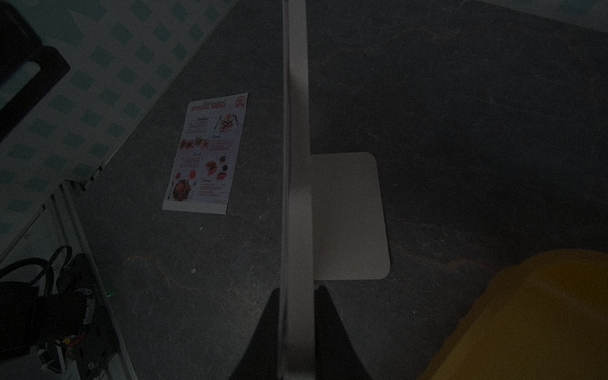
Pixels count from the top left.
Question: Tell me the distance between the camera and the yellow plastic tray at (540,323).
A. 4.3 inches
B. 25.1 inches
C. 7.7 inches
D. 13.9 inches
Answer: C.

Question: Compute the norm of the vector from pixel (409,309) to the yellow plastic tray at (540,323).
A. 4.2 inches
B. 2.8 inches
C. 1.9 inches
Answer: A.

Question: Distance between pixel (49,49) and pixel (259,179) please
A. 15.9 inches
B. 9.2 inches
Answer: B.

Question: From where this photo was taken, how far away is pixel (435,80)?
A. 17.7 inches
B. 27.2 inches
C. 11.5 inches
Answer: C.

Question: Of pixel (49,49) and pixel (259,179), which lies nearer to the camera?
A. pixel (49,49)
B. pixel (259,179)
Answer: A.

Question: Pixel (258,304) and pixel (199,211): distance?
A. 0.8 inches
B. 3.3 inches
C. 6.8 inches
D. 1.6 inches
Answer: C.

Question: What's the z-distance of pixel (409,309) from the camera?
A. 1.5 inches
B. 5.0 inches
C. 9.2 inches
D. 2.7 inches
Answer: C.

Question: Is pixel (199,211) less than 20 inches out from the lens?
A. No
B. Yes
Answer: B.

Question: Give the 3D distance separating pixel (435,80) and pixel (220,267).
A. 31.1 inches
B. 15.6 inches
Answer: B.

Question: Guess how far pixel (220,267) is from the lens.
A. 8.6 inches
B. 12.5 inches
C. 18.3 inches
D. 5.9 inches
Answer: B.

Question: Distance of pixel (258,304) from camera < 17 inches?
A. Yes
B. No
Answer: A.

